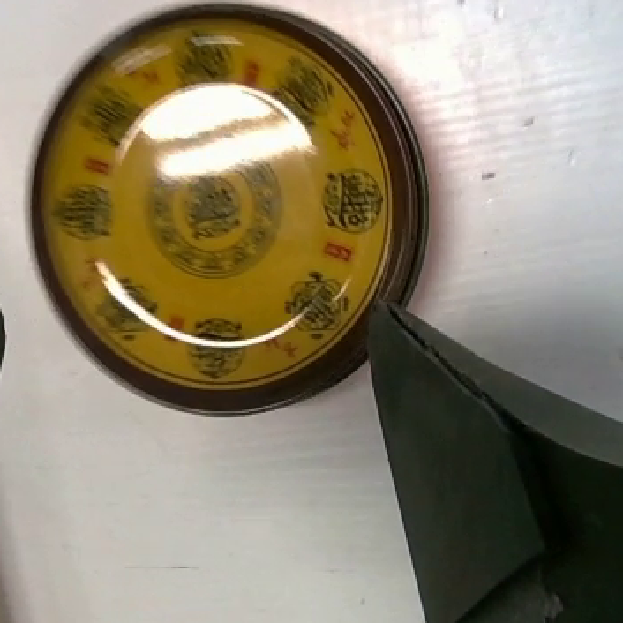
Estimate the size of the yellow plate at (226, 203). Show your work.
Real size ≈ 15.0 cm
Edge pixels: (228, 4), (228, 412)
Size in pixels = 412 - 4 = 408 px
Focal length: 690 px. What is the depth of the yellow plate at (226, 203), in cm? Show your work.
Distance = focal length × real size / size in pixels = 690 × 15.0 / 408 = 25.4 cm
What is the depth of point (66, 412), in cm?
32.2
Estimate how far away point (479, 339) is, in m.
0.25
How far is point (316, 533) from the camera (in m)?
0.28
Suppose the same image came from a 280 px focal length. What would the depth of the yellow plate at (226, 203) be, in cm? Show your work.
Distance = focal length × real size / size in pixels = 280 × 15.0 / 408 = 10.3 cm
